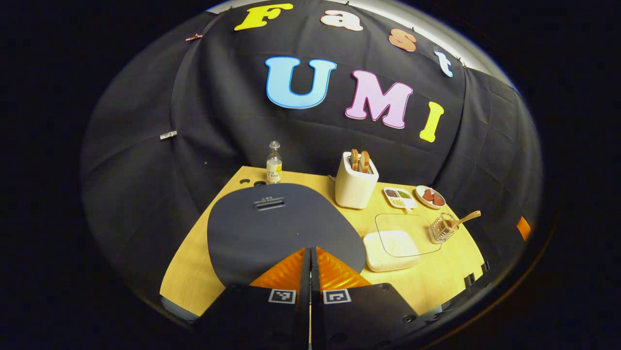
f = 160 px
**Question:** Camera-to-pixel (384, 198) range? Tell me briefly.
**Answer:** The camera sees pixel (384, 198) at a depth of 65.3 cm.

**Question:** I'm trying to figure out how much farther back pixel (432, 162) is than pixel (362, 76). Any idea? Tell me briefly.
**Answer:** From the viewpoint, pixel (432, 162) is farther than pixel (362, 76) by approximately 23.8 cm.

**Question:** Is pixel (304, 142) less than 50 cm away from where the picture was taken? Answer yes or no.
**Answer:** No.

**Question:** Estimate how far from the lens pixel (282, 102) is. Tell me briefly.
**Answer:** In this image, the depth of pixel (282, 102) is roughly 62.4 cm.

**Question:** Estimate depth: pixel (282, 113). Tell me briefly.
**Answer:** The camera sees pixel (282, 113) at a depth of 65.0 cm.

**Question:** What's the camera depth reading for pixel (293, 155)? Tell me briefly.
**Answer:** Along the camera's viewing axis, pixel (293, 155) is 75.1 cm out.

